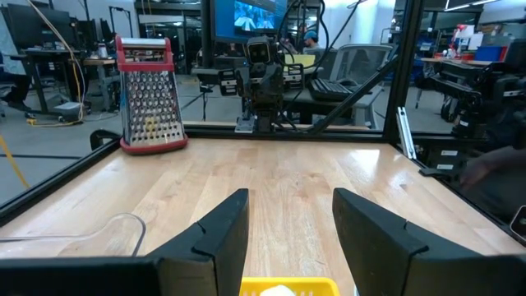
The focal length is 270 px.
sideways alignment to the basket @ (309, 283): 1.1 in to the right
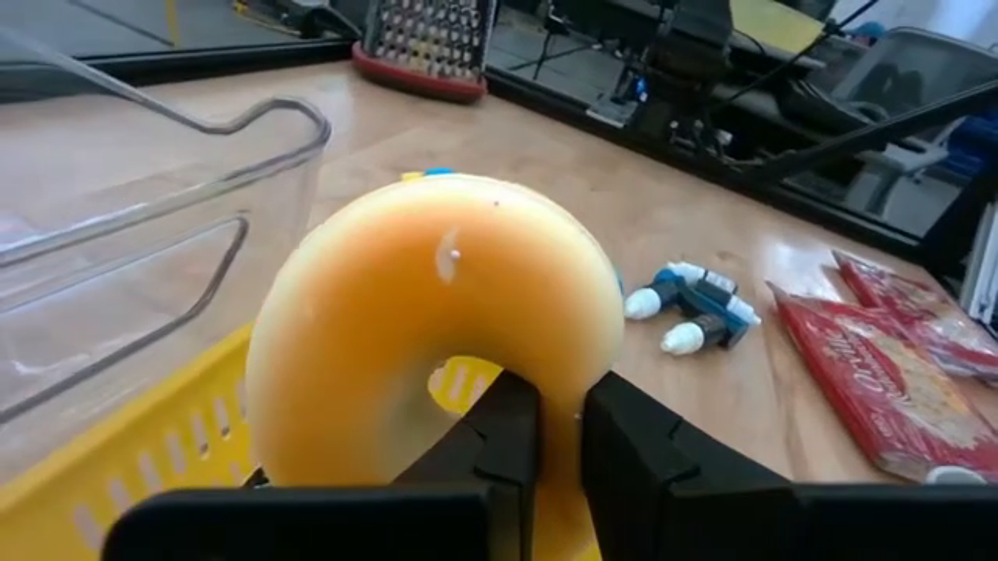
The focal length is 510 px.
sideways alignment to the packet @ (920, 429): 8.5 in to the right
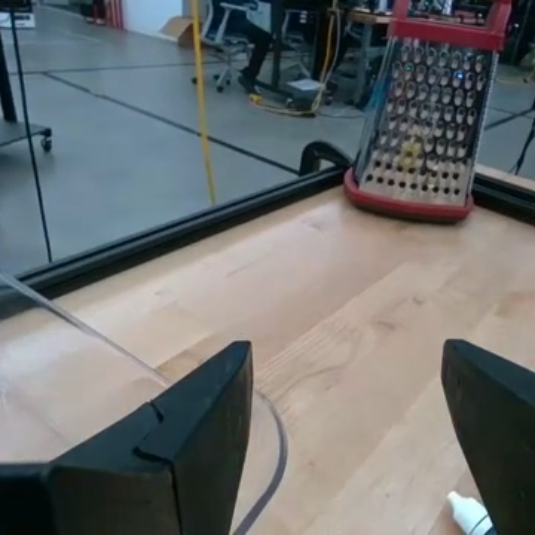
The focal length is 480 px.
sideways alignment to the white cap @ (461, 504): 2.8 in to the right
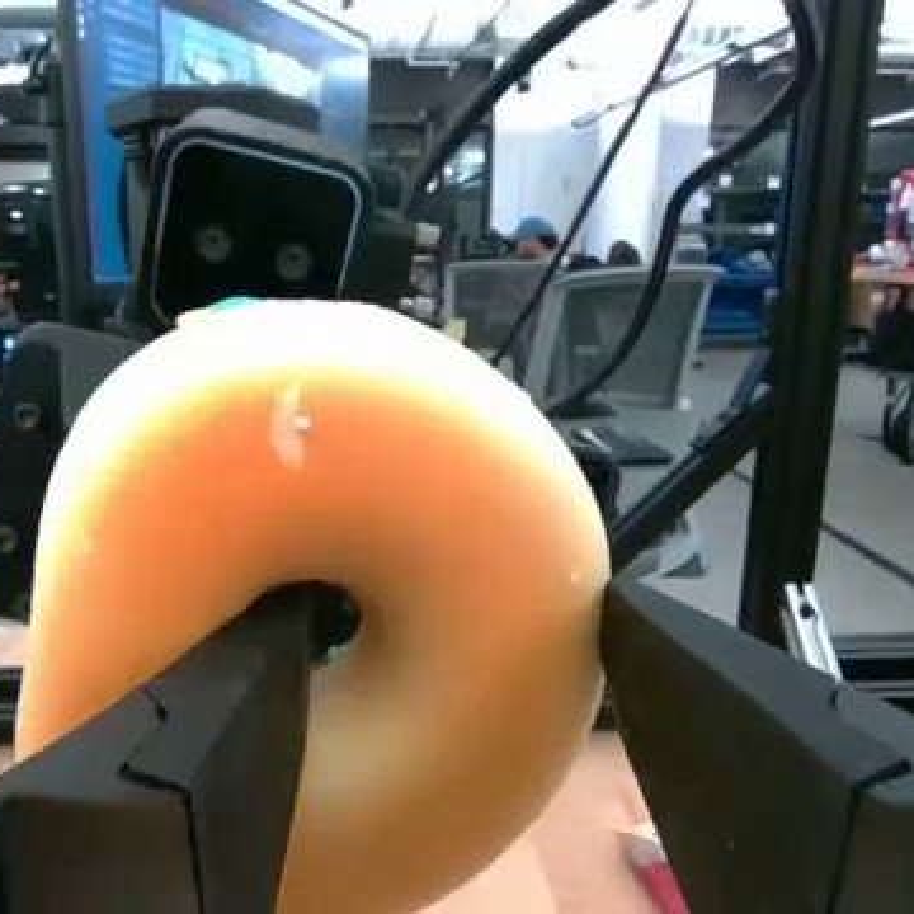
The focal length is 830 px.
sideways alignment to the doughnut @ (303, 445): 0.7 in to the left
